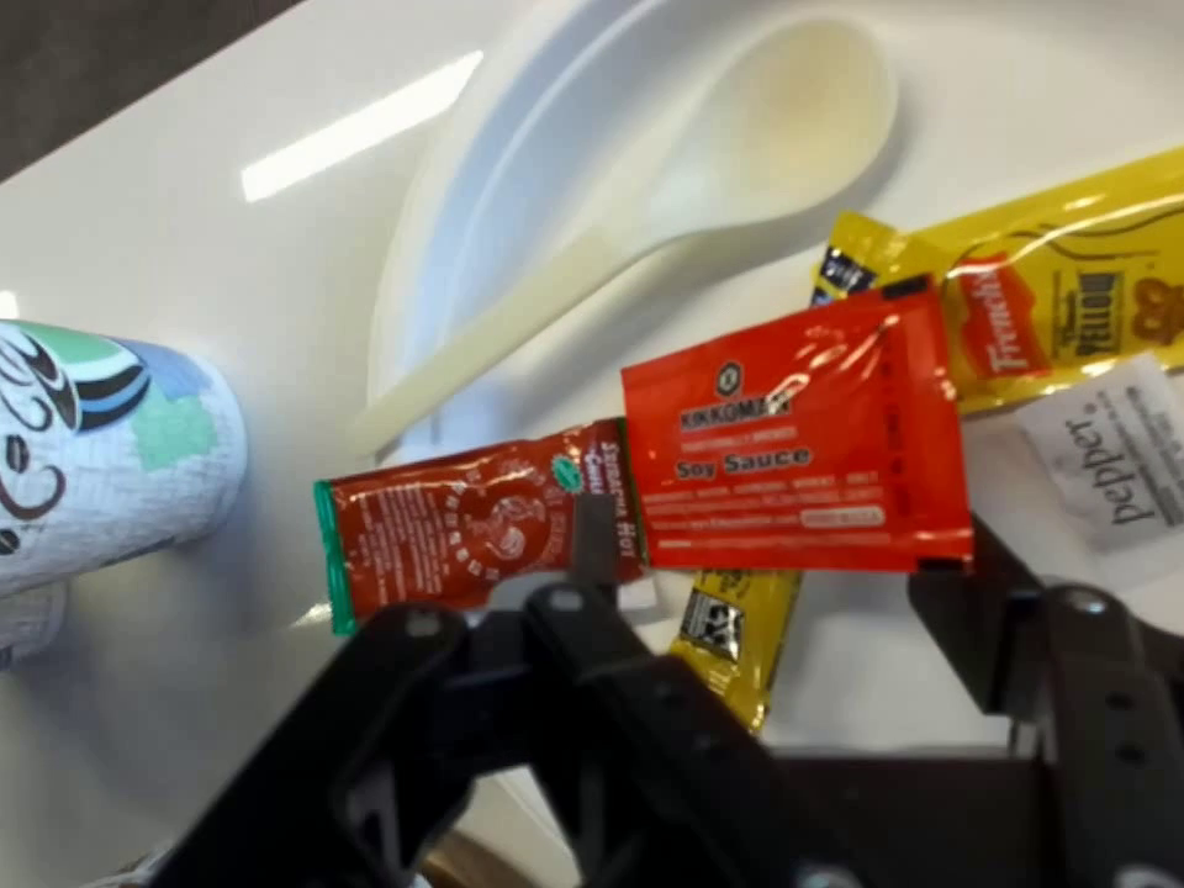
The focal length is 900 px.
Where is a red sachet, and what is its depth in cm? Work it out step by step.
Location: (796, 431)
Edges: (775, 320), (817, 569)
Span in the image = sqrt((817 - 775)^2 + (569 - 320)^2) = 253 px
Real span ≈ 4.7 cm
Distance = focal length * real span / span in the image = 900 * 4.7 / 253 = 16.7 cm
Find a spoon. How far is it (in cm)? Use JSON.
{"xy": [765, 135], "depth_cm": 18.7}
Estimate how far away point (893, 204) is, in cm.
18.1
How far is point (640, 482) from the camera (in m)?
0.20
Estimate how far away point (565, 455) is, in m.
0.21
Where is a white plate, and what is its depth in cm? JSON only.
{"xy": [1048, 85], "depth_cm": 16.7}
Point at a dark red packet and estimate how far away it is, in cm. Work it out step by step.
Location: (456, 523)
Edges: (325, 554), (634, 496)
Span in the image = sqrt((634 - 325)^2 + (554 - 496)^2) = 314 px
Real span ≈ 7.5 cm
Distance = focal length * real span / span in the image = 900 * 7.5 / 314 = 21.5 cm
